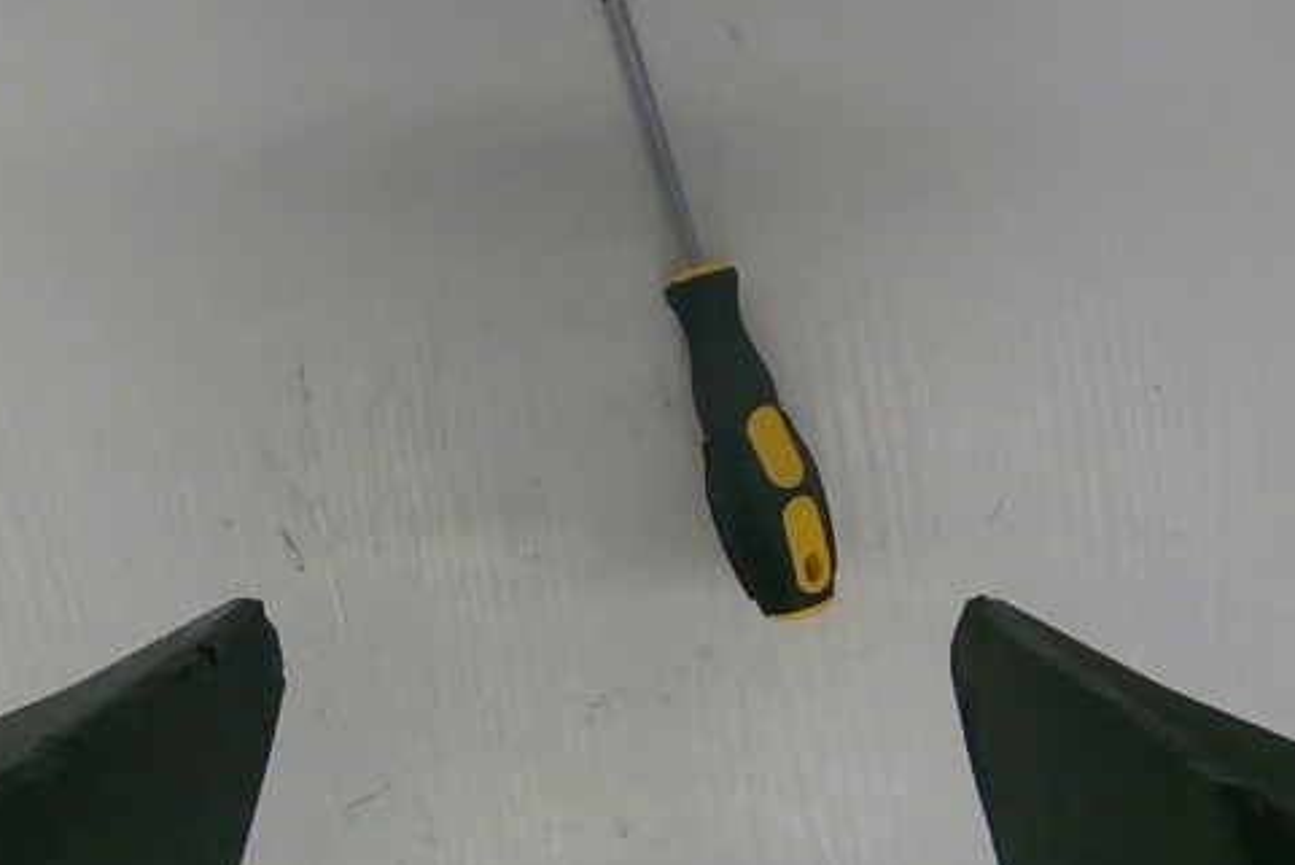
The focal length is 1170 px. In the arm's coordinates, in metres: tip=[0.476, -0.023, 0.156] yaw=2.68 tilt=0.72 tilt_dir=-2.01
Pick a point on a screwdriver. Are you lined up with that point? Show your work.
Screwdriver: pixel (765, 491)
Spot straight below the gripper: (634, 463)
Gap right in the image ≈ 0.029 m
Gap up in the image ≈ -0.002 m
Image right, in the arm's axes = (cos(yaw), sin(yaw)) = (cos(2.68), sin(2.68)) = (-0.895, 0.445)
Image up, in the arm's axes = (-sin(yaw), cos(yaw)) = (-0.445, -0.895)
Move = gap right × image right + gap up × image up = 0.029 × (-0.895, 0.445) + (-0.002) × (-0.445, -0.895) = (-0.025, 0.015) m
Target = tip + move = (0.476, -0.023) + (-0.025, 0.015) = (0.451, -0.008) m
Length of the move = √((-0.025)² + 0.015²) = 0.029 m
Lined up (within 0.02 m)? 0.029 ≥ 0.02, so no
